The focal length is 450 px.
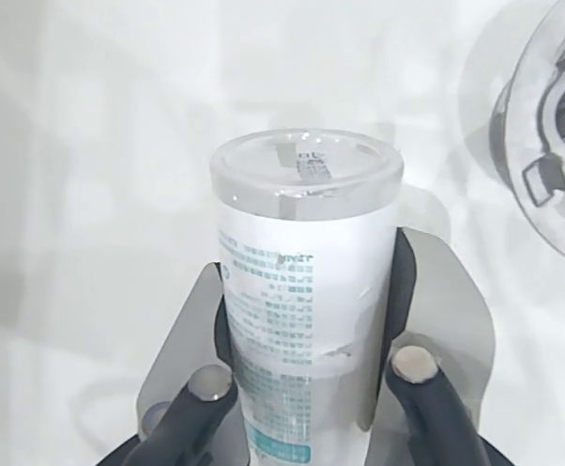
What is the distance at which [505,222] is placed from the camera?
132 millimetres

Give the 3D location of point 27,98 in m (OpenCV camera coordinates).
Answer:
(-0.090, -0.046, 0.166)

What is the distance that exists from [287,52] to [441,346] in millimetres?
96

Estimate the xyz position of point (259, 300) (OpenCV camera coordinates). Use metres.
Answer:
(-0.005, 0.015, 0.093)

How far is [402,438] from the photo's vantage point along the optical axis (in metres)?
0.078

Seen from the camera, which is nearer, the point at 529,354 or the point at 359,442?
the point at 359,442

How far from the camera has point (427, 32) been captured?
12.6 cm

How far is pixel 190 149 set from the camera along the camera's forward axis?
154 millimetres

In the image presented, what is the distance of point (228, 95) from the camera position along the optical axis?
0.480 feet

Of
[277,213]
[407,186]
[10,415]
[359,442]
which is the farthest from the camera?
[10,415]

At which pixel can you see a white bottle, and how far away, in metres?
[305, 203], 0.079 metres

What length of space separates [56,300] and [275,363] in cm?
12.3

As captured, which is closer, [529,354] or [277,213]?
[277,213]

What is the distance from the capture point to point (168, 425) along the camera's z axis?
7.8 centimetres

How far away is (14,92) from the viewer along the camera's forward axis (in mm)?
167

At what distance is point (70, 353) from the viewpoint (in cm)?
18.8

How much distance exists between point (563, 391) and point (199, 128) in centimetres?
14.7

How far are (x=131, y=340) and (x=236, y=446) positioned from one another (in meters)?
0.105
